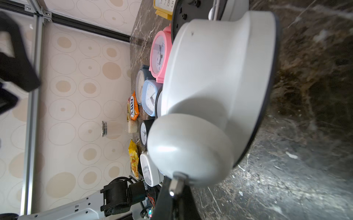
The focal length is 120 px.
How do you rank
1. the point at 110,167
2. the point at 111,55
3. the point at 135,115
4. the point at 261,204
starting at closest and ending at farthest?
the point at 261,204 → the point at 135,115 → the point at 110,167 → the point at 111,55

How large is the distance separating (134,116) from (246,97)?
1.900 ft

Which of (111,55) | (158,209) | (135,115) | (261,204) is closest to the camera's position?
(158,209)

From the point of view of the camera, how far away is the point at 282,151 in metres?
0.13

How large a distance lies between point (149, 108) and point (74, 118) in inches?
20.31

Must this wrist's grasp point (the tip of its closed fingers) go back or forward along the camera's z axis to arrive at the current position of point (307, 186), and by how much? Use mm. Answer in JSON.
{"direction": "forward", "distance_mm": 19}

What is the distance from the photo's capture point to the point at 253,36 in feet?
0.22

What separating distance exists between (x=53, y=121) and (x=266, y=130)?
82.9cm

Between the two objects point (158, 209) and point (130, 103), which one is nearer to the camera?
point (158, 209)

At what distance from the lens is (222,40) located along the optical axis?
73 mm

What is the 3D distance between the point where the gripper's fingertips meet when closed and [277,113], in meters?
0.12

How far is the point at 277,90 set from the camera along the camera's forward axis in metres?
0.13

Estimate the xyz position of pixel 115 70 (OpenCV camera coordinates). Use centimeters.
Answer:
(-38.0, -22.9, 77.1)

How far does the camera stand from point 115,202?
0.38 metres

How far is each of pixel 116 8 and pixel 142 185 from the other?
78.6cm

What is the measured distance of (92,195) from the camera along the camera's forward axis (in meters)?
0.38

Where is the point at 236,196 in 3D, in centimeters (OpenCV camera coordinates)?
(8.6, 11.6, 17.4)

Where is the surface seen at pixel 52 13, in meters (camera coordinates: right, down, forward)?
(-0.616, -0.448, 0.614)

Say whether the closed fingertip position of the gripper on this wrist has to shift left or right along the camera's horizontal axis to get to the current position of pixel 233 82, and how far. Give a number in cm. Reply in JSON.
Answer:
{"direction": "right", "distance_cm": 3.0}

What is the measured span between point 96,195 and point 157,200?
17.72 inches

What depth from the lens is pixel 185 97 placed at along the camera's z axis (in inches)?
2.96

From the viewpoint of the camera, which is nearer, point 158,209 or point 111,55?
point 158,209

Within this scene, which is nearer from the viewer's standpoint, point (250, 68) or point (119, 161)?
point (250, 68)

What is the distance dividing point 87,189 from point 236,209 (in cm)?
74.6

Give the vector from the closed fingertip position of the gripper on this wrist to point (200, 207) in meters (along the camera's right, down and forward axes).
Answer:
(0.047, 0.125, 0.139)

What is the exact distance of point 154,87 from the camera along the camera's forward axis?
0.33 meters

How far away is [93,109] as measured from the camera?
68.6 cm
